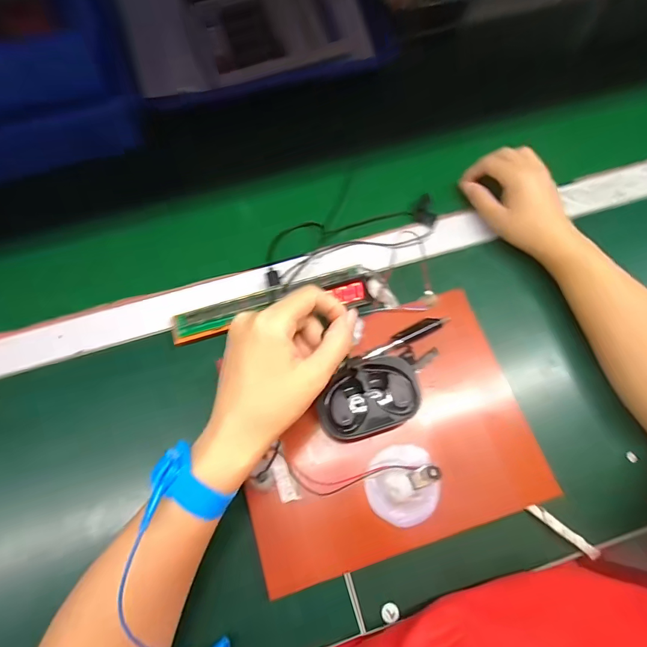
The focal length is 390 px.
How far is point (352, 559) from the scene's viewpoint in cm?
31.6

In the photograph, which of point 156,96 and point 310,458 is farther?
point 156,96

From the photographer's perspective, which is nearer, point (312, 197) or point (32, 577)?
point (32, 577)

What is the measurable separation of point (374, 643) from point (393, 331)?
0.796 feet

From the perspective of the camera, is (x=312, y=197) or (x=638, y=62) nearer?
(x=312, y=197)

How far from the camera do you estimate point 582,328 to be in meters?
0.38

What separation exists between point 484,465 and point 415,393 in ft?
0.29

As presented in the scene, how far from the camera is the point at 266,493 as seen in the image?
1.071 feet

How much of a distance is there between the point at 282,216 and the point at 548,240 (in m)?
0.33

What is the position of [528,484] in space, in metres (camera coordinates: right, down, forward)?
(0.174, 0.136, 0.331)

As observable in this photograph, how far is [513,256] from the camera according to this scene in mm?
411

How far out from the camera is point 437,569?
319mm

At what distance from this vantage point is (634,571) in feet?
0.89

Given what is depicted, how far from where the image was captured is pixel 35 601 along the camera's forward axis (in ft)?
1.02

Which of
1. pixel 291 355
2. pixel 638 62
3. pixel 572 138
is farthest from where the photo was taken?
pixel 572 138

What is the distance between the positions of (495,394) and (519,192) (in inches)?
7.94

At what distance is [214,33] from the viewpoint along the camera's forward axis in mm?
472

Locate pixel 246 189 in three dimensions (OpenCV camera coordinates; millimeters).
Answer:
(-106, -185, 540)

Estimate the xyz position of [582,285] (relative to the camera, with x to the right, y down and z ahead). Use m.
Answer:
(0.247, -0.036, 0.371)

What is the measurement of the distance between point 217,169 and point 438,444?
435 mm

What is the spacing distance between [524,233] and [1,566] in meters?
0.56

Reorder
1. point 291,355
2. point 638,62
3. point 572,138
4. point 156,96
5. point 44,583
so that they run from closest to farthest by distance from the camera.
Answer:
point 291,355 → point 44,583 → point 156,96 → point 638,62 → point 572,138

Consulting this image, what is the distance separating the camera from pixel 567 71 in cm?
117.7
